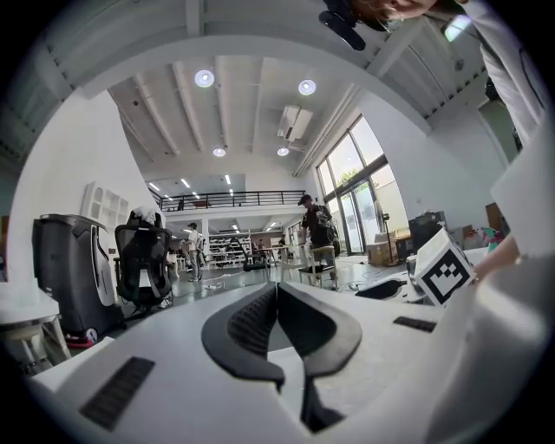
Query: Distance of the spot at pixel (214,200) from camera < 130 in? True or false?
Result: False
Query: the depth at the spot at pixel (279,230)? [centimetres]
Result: 780.5 cm
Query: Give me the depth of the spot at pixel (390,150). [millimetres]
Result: 2439 mm
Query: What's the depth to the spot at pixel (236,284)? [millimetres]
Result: 2758 mm
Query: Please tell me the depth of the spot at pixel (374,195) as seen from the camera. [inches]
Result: 139.6 in
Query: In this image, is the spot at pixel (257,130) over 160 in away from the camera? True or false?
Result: True
